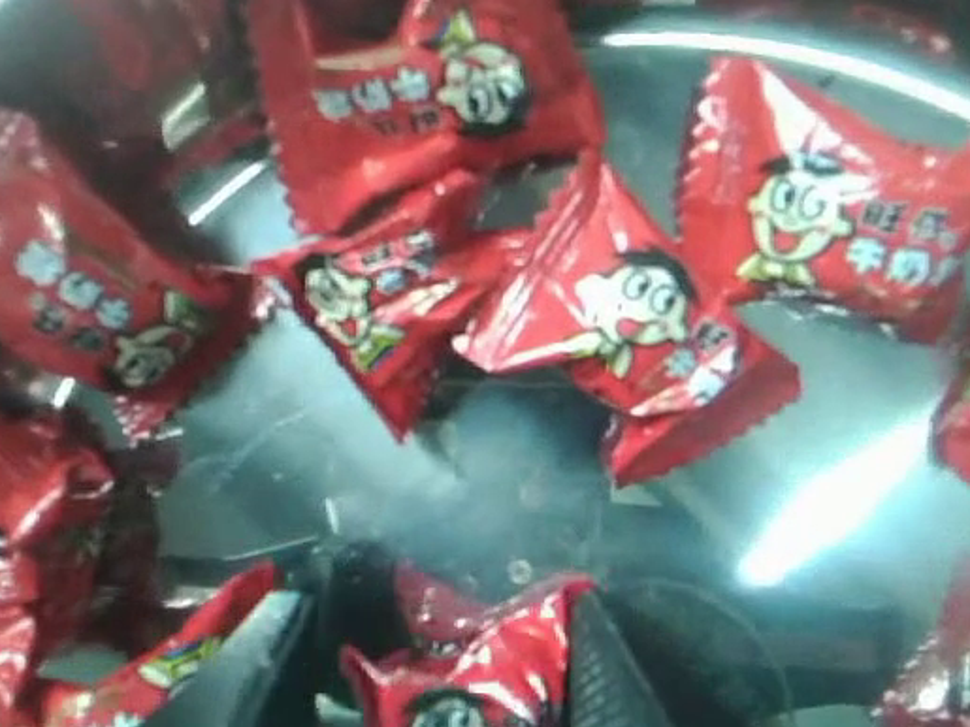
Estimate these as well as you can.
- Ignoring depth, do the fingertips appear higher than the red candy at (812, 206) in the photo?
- No.
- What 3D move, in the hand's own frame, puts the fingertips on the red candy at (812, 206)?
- 42 mm to the right, 57 mm up and 7 mm forward.
